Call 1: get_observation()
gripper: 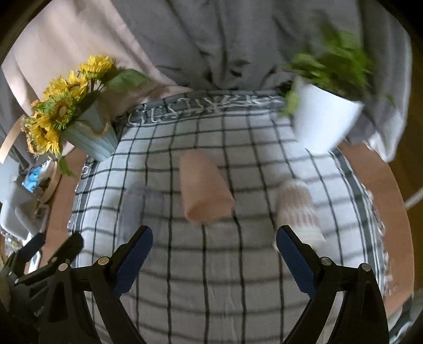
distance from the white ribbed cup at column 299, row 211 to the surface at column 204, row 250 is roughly 15.2 centimetres
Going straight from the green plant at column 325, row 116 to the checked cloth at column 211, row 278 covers 32.2 centimetres.
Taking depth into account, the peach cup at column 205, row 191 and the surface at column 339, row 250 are 25.0 centimetres apart.
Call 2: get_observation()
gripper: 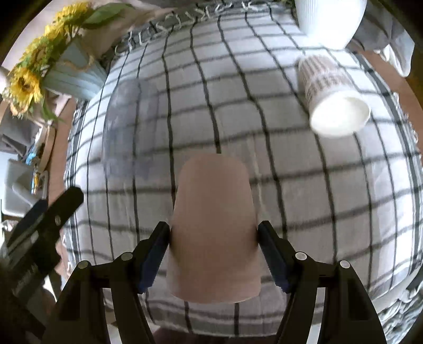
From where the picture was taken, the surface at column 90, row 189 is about 22.6 centimetres away.
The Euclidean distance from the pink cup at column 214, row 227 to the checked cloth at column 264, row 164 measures 10.0 centimetres.
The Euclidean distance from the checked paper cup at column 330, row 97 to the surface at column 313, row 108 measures 2.2 centimetres.
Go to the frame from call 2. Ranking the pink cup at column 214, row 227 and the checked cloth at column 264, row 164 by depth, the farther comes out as the checked cloth.
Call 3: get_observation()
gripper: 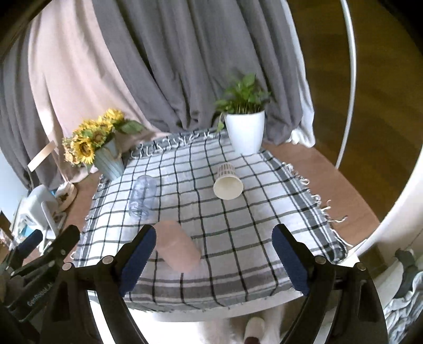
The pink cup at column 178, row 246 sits 24.5 centimetres from the camera.
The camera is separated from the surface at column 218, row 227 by 36.6 centimetres.
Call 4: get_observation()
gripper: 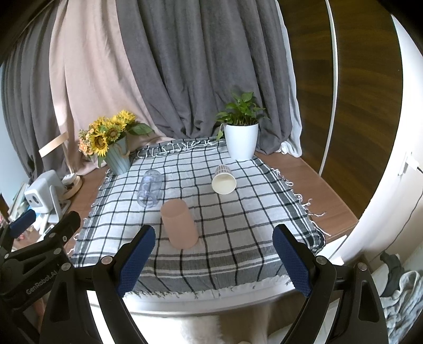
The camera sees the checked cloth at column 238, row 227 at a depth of 39.9 centimetres.
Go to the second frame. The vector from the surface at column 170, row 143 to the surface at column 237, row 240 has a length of 15.0 centimetres.
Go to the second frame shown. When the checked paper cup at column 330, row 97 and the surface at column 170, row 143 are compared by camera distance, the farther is the surface at column 170, row 143.
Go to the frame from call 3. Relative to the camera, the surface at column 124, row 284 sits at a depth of 6.1 centimetres.
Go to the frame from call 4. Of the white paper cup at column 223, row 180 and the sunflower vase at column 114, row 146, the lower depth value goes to the white paper cup.
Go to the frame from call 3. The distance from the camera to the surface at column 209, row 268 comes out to 29.3 centimetres.
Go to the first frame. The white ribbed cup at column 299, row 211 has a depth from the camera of 19.0 centimetres.
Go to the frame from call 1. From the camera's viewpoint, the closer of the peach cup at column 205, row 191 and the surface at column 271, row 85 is the peach cup at column 205, row 191.
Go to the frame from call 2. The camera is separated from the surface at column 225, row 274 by 8.0 centimetres.
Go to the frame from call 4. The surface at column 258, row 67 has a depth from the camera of 51.0 centimetres.
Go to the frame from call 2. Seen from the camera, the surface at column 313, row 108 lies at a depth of 12.2 centimetres.
